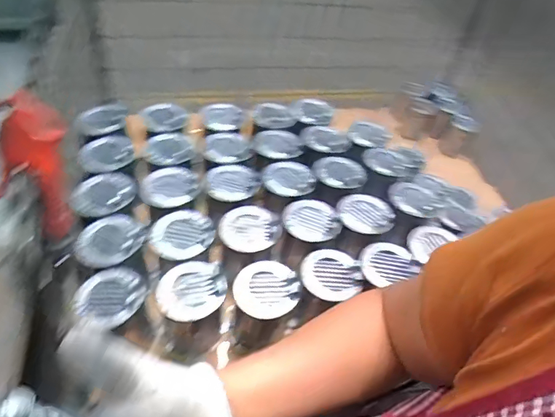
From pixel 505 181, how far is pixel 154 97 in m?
1.15

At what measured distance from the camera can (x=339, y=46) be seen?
1.44 metres

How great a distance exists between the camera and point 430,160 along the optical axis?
4.552ft

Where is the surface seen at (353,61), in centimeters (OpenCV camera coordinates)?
(25.7, -49.6, 151.7)

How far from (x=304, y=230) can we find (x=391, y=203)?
0.553 feet

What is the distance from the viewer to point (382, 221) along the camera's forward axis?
72.9cm

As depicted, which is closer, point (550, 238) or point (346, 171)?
point (550, 238)

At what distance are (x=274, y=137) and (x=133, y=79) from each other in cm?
73.8

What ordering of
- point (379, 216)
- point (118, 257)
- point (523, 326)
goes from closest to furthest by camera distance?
point (523, 326)
point (118, 257)
point (379, 216)

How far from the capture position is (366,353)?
36.2 centimetres

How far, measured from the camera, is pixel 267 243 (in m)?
0.69

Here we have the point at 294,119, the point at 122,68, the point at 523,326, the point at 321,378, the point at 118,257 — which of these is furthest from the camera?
the point at 122,68

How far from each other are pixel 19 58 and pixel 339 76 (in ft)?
3.52

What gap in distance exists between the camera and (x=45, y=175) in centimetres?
40.3

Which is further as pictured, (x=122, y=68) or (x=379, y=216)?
(x=122, y=68)

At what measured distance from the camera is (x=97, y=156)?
0.76m

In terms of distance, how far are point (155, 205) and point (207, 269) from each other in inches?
6.23

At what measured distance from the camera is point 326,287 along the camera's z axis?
25.46 inches

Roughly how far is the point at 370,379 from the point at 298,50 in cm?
128.8

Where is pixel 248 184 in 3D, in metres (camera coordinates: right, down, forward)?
(-0.048, -0.040, 0.754)

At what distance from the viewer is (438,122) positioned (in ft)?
4.59

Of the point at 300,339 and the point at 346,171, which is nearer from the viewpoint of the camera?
the point at 300,339

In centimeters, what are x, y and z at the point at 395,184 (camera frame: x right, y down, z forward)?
(21.0, -4.3, 80.1)
